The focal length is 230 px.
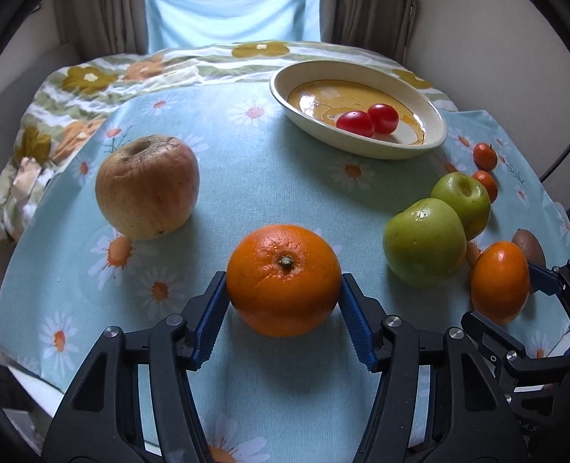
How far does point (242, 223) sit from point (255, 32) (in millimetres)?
1496

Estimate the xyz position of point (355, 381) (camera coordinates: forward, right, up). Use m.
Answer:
(0.104, 0.039, -0.086)

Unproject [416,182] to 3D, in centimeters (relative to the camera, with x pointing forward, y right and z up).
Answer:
(18.0, 12.0, 4.3)

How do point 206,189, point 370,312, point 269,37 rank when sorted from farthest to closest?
point 269,37
point 206,189
point 370,312

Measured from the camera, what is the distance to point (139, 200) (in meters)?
0.100

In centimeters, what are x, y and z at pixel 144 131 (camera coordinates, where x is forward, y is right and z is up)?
(20.9, -16.4, 11.4)

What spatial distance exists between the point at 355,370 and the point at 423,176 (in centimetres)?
17.9

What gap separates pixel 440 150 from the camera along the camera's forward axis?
209 millimetres

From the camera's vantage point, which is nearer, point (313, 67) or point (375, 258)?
point (375, 258)

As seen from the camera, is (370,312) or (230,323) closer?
(370,312)

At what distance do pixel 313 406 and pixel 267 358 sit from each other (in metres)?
0.039

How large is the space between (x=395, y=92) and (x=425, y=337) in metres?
0.302

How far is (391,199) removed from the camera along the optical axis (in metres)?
0.169

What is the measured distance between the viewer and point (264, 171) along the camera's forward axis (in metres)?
0.178

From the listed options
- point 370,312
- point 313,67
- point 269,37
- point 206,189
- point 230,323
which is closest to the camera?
point 370,312

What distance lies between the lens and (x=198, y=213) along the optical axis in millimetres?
157

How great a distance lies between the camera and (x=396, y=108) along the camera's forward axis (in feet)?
0.767

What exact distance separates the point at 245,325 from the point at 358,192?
0.127m

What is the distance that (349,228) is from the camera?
0.506 ft

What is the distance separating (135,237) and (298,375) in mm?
126

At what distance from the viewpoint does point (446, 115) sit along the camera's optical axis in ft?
0.855

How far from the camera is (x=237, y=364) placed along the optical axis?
0.109 m

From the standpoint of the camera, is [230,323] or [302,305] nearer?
[302,305]
